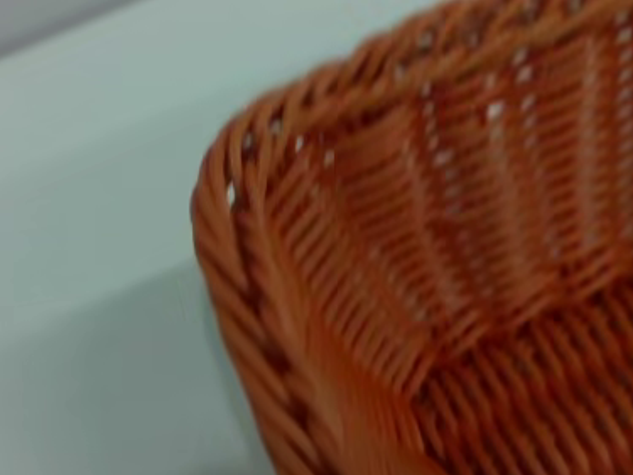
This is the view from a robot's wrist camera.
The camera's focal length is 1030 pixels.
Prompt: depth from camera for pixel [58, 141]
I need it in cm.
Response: 36.6 cm

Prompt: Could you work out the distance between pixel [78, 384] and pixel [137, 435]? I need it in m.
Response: 0.027 m

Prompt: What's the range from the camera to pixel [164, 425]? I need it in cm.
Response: 30.1 cm

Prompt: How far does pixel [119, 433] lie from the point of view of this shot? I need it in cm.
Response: 30.0 cm

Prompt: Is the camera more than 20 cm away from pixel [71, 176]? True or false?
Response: true

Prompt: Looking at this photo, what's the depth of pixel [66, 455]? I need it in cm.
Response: 29.8 cm

